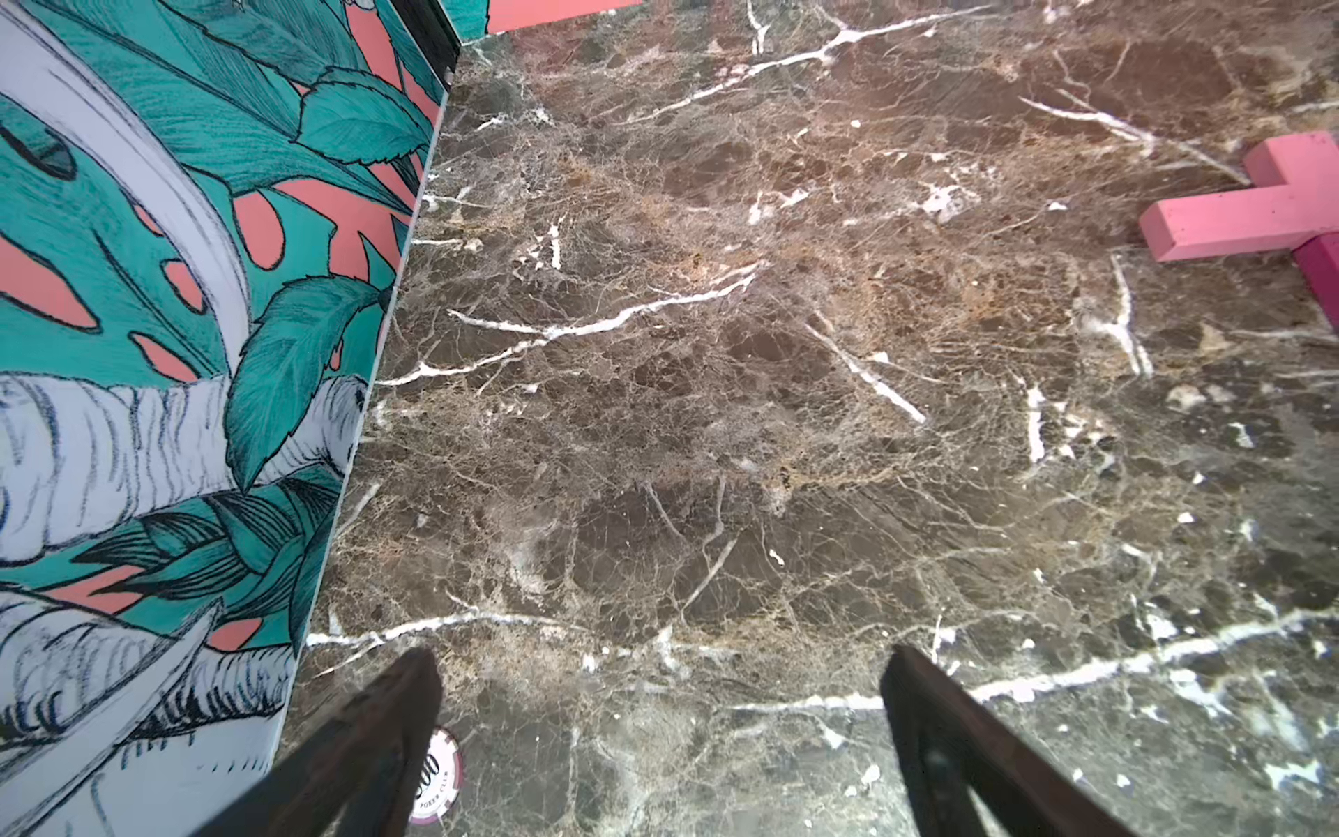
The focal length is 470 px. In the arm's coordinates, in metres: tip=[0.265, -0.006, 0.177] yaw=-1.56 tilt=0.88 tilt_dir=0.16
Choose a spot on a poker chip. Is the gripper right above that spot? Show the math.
Poker chip: at (443, 768)
Going straight down, the gripper lands at: (717, 639)
Gap right in the image ≈ -0.148 m
Gap up in the image ≈ -0.058 m
Image right, in the arm's axes = (cos(yaw), sin(yaw)) = (cos(-1.56), sin(-1.56)) = (0.011, -1.000)
Image up, in the arm's axes = (-sin(yaw), cos(yaw)) = (1.000, 0.011)
Move = gap right × image right + gap up × image up = -0.148 × (0.011, -1.000) + (-0.058) × (1.000, 0.011) = (-0.060, 0.147) m
Goal = tip + move = (0.265, -0.006) + (-0.060, 0.147) = (0.205, 0.141) m
Distance to move = √((-0.060)² + 0.147²) = 0.159 m
Lined up (within 0.02 m)? 0.159 ≥ 0.02, so no
